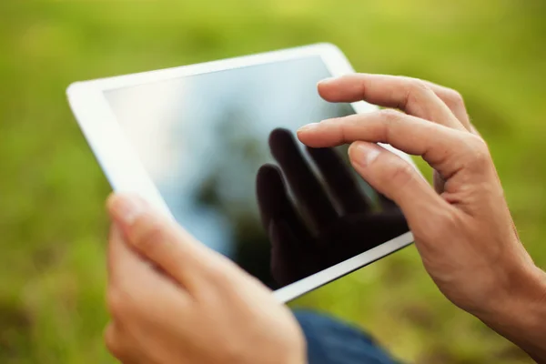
Set the gripper width for the white tablet near (245, 164): how wide is it? A rough figure will do.
13 centimetres

Please tell me how long the white tablet near (245, 164) is. A rough figure will do.
21 centimetres

How far is the white tablet near (245, 164) from me, looking through this camera? A rough figure will do.
43 centimetres

